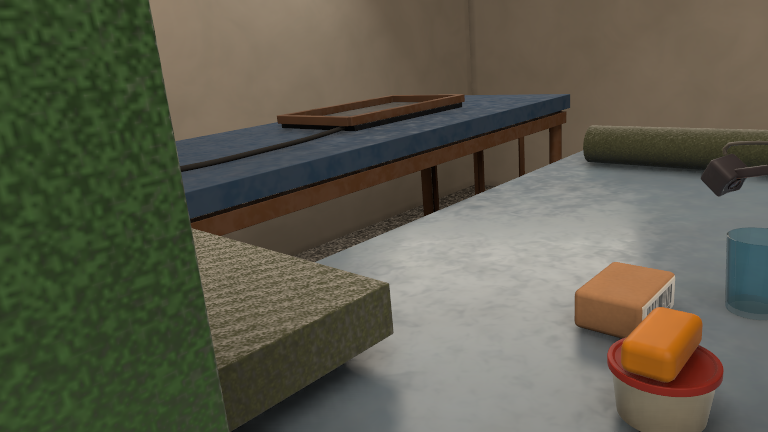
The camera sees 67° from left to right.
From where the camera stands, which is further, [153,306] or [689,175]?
[689,175]

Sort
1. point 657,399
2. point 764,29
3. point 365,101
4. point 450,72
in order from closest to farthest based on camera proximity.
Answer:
point 657,399
point 365,101
point 764,29
point 450,72

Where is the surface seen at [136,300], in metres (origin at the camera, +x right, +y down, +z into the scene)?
(-0.108, 0.037, 0.255)

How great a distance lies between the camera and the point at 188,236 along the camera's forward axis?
0.883 feet

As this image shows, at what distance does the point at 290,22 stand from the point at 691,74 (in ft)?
7.713

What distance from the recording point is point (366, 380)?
0.705 meters

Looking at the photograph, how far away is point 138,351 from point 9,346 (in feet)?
0.168

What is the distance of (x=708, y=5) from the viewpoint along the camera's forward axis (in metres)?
3.293

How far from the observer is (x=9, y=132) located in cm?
21.1

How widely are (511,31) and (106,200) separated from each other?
13.936 ft

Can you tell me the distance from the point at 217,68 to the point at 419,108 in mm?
1241

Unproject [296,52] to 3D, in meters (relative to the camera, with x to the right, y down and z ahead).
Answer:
(-0.486, -0.908, 3.237)

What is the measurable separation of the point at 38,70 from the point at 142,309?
4.17 inches

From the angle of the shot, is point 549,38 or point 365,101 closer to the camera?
point 365,101

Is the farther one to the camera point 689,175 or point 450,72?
point 450,72

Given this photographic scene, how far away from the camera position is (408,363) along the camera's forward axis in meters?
0.734

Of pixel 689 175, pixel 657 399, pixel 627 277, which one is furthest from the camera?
pixel 689 175

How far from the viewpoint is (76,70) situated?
8.87 inches

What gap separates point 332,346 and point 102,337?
430mm

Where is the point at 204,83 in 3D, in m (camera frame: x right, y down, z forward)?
(-0.879, -0.649, 2.855)

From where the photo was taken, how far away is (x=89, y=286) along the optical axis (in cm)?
23.9

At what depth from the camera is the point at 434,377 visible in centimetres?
69.9

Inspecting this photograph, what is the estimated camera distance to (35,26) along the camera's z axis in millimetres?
213
